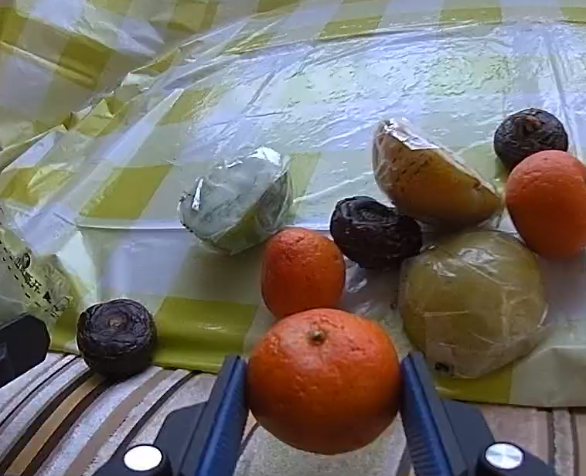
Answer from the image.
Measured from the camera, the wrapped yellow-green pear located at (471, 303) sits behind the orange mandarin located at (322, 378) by 5 centimetres.
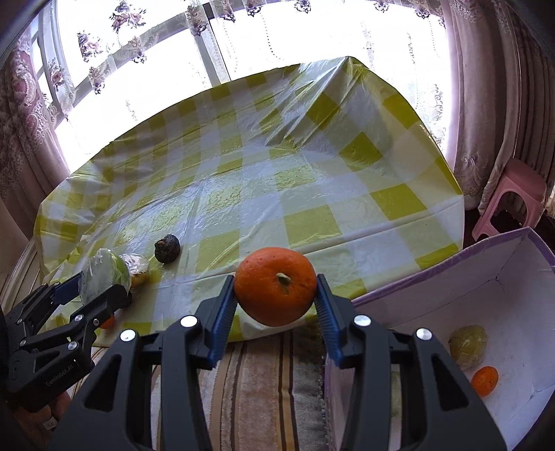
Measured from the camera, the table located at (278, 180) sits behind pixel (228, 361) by 16 centimetres.
